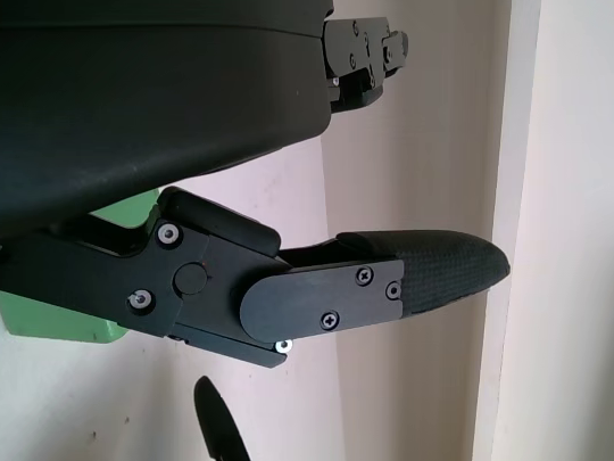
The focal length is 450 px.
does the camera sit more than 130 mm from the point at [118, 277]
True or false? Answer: False.
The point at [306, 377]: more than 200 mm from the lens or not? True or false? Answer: True.
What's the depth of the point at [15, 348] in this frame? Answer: 154 mm.
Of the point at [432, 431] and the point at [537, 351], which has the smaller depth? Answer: The point at [537, 351].
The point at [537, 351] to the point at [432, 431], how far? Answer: 198 mm.
